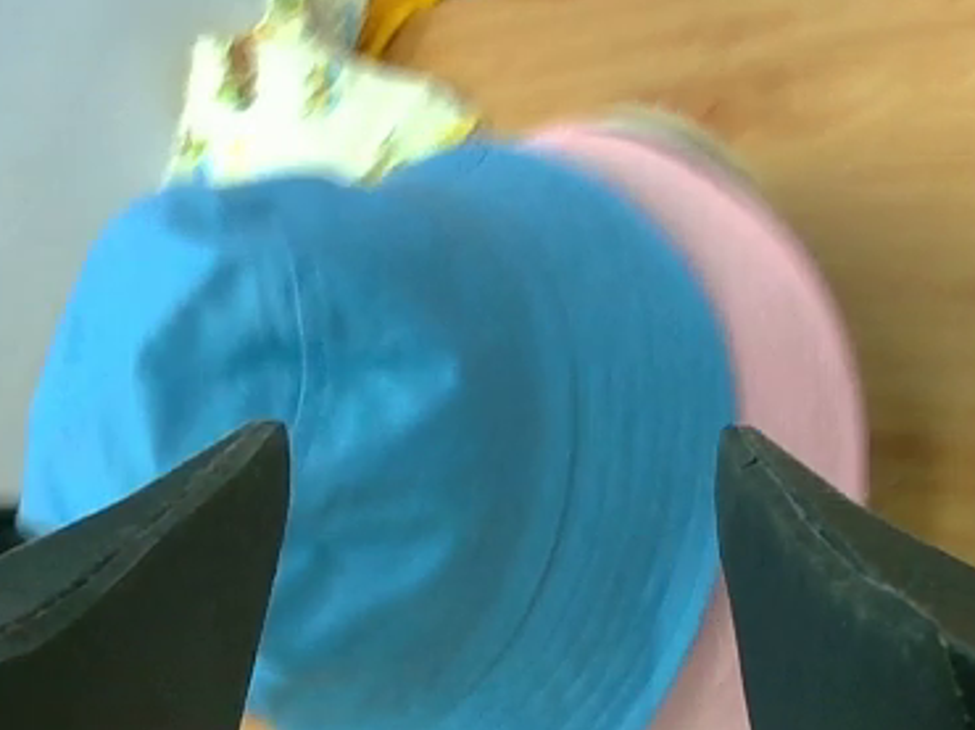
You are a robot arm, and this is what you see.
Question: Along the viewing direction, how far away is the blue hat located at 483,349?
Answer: Approximately 27.3 centimetres

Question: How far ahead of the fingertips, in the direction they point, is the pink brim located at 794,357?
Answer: Approximately 11.4 centimetres

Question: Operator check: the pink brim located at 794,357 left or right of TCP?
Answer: Right

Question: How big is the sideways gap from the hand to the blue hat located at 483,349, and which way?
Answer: 0.9 centimetres left

